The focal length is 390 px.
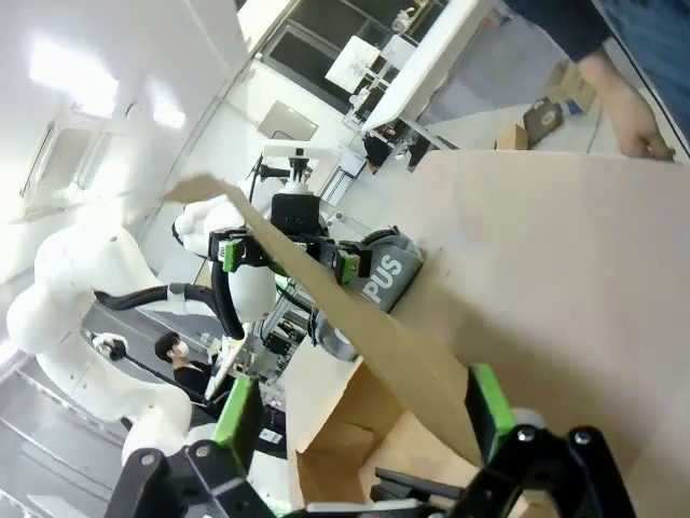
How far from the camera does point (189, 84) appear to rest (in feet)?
12.635

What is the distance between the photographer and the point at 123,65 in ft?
7.690

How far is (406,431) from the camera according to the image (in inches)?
15.18

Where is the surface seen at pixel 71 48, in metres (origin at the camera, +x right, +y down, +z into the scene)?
(-1.639, -1.315, 1.640)

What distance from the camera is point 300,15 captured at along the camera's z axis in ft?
16.734

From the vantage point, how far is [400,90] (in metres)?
1.564

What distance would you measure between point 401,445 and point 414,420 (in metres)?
0.031

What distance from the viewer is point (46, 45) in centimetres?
141.3

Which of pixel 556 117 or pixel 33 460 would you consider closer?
pixel 556 117

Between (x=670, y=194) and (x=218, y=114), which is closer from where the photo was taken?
(x=670, y=194)

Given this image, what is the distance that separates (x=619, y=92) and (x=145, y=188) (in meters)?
5.263

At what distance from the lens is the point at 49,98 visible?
173.6 cm

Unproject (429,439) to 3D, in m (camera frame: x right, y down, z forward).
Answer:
(0.082, 0.167, 0.347)

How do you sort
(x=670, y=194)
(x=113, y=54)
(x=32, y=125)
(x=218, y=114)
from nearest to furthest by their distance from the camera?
(x=670, y=194) → (x=32, y=125) → (x=113, y=54) → (x=218, y=114)

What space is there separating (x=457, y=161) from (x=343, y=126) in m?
5.407

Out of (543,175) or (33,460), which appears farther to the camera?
(33,460)

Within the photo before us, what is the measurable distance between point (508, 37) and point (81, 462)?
6024mm

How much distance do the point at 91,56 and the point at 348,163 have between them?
3886mm

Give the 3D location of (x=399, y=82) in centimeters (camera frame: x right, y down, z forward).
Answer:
(25.9, -88.6, 170.8)

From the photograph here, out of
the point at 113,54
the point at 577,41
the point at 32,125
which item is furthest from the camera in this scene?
the point at 113,54

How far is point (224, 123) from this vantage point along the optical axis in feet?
17.825

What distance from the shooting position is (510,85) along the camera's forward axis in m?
2.738

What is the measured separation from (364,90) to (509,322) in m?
4.498
